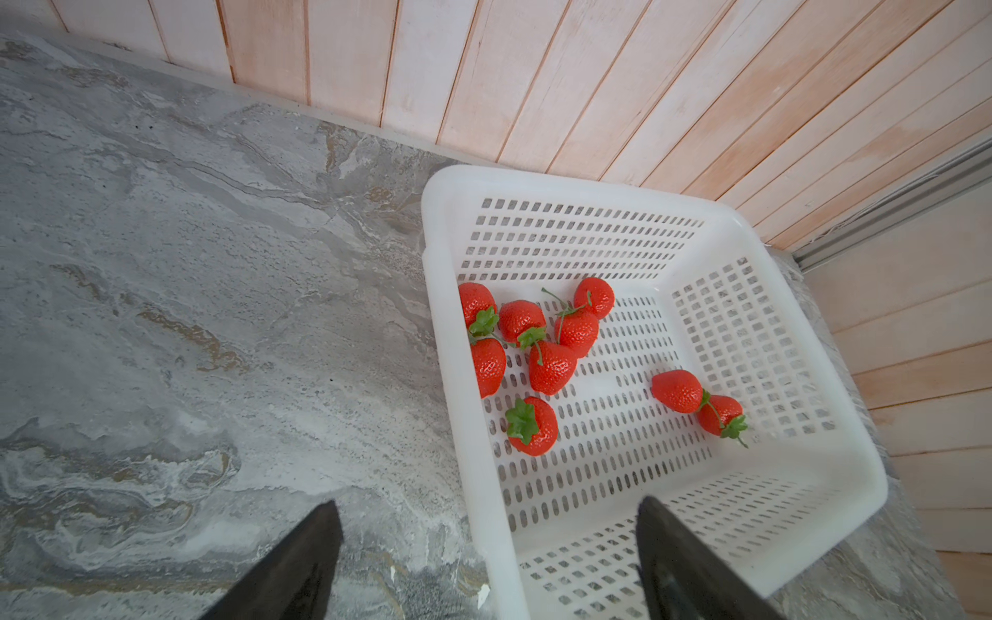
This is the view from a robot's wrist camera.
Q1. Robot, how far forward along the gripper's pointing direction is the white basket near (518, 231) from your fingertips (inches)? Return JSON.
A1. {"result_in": 8.2}

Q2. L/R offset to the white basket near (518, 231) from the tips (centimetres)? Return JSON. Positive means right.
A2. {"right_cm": 2.4}

